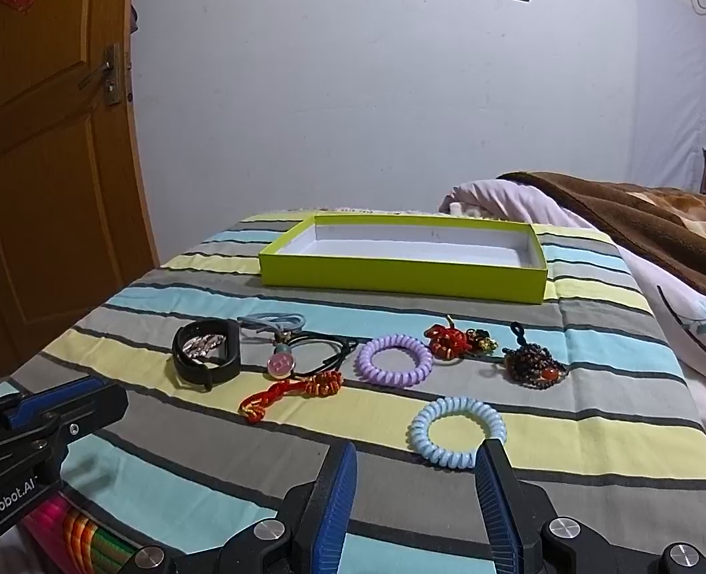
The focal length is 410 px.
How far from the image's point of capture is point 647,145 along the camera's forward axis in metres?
1.567

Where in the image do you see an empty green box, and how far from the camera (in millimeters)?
[403,279], 369 millimeters

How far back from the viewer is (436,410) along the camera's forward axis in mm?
223

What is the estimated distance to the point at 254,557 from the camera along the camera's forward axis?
2.52 inches

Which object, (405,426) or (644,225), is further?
(644,225)

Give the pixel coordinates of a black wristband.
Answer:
(205, 355)

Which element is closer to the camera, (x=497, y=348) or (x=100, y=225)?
(x=497, y=348)

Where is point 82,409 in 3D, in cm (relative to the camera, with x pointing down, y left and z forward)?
(4.8, 12.4, 14.9)

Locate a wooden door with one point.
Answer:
[38,123]

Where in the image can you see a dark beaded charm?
(536, 367)

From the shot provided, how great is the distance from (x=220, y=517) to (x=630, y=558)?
17.9 cm

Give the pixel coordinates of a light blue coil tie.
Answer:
[457, 423]

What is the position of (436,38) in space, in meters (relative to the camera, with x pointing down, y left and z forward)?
(-0.937, -0.263, 1.298)

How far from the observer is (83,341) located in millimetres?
355

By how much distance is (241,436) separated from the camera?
22.5cm

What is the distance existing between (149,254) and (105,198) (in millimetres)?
228

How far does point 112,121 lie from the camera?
945 millimetres

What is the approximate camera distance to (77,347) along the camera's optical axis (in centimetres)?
34.3

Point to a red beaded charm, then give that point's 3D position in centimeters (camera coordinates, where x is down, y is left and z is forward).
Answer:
(449,339), at (3.7, -6.9, 28.3)

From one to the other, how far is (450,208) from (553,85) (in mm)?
1054

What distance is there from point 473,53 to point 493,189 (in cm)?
88.7

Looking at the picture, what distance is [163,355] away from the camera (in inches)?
12.53
